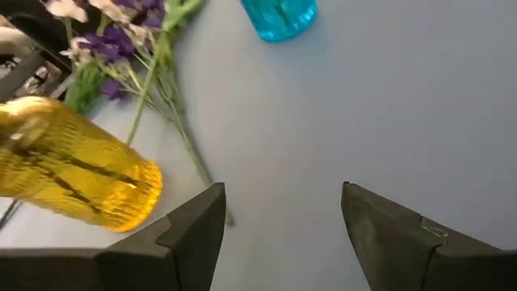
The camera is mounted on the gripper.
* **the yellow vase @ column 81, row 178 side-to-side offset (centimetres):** left 12.1
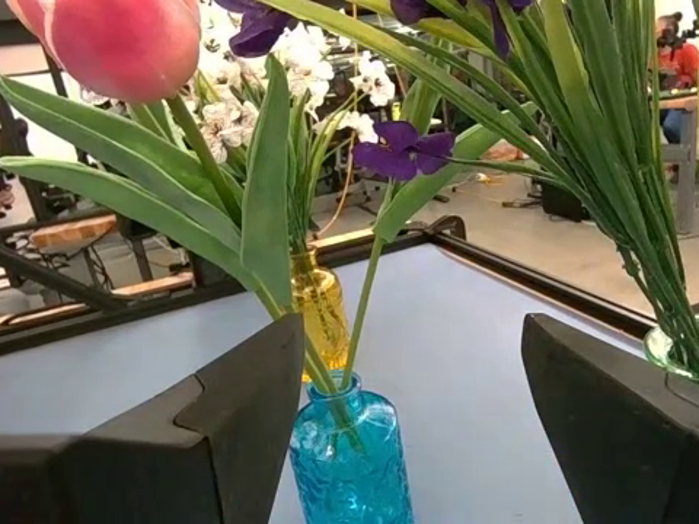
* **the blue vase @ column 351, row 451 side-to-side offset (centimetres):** left 2.7
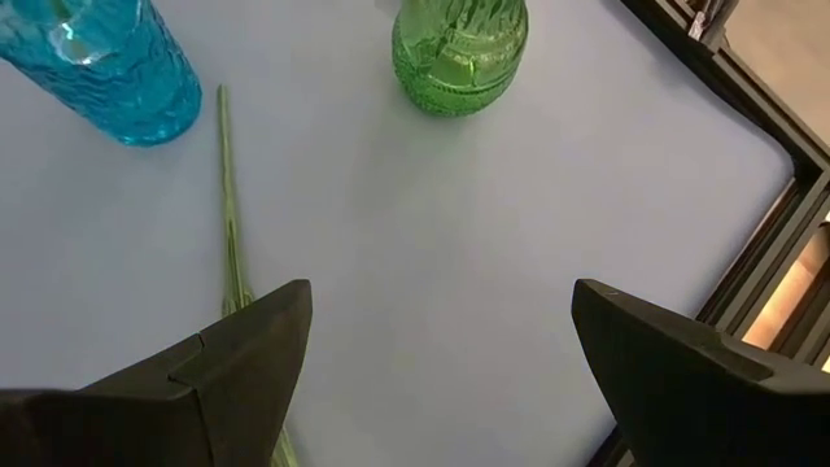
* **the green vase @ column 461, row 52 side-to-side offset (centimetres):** right 1.2
